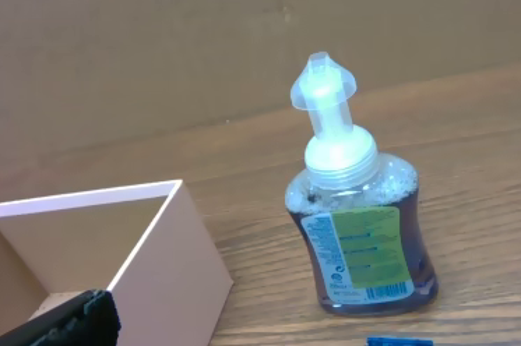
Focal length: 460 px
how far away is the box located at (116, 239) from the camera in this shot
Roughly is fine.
Its depth is about 36 centimeters.
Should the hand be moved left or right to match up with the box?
Left, that's it.
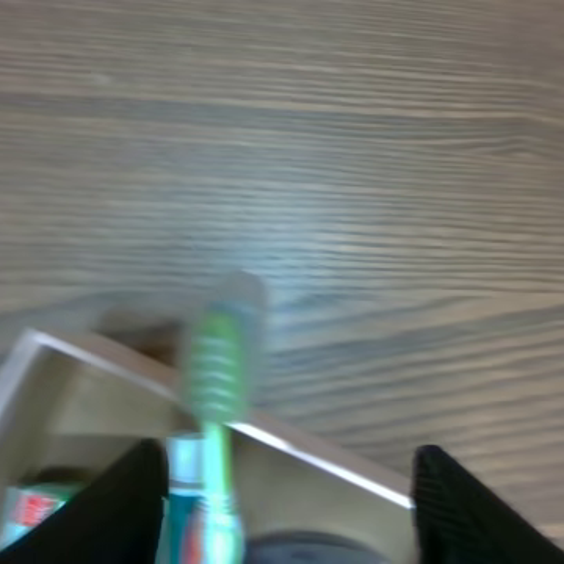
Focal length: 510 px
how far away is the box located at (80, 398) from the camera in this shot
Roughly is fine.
Its depth is about 23 centimeters.
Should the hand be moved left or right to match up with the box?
Left, that's it.
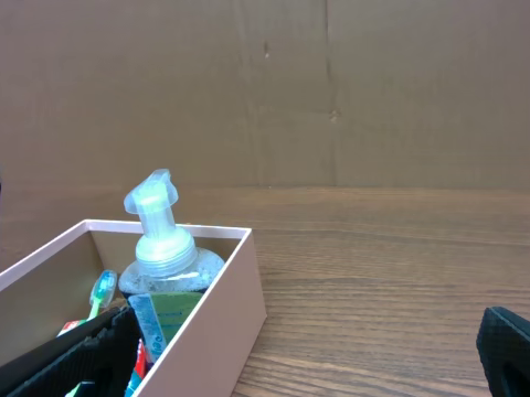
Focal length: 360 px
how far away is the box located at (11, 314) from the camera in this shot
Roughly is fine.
Its depth is about 30 centimeters.
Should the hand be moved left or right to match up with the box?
Left, that's it.
